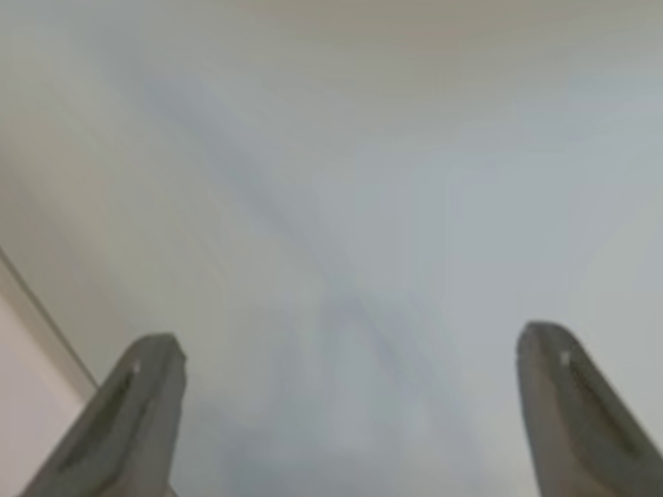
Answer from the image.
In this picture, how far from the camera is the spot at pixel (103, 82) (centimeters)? About 18.8 cm
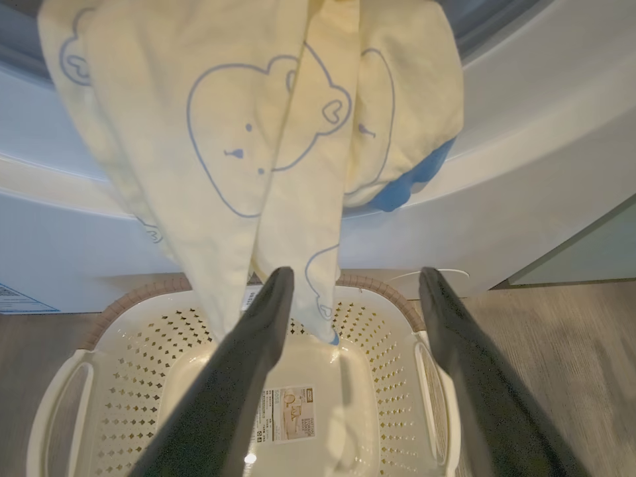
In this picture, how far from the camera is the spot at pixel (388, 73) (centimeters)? About 13.8 cm
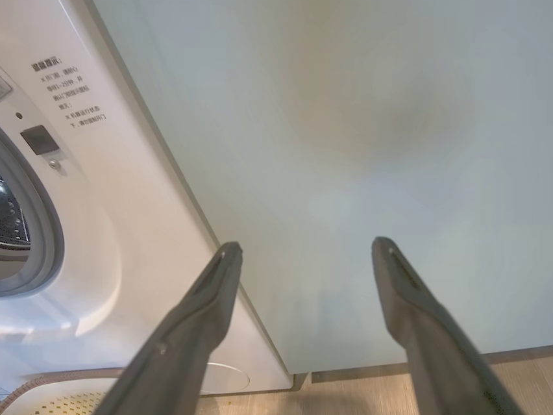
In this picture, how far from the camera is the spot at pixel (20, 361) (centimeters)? About 49.6 cm
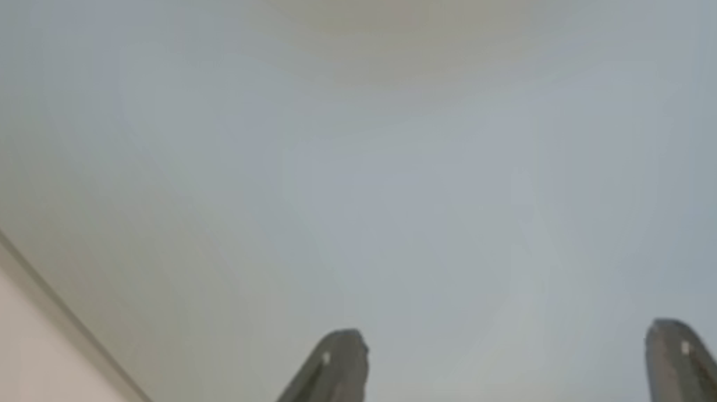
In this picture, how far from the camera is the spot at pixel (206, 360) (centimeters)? About 36.1 cm
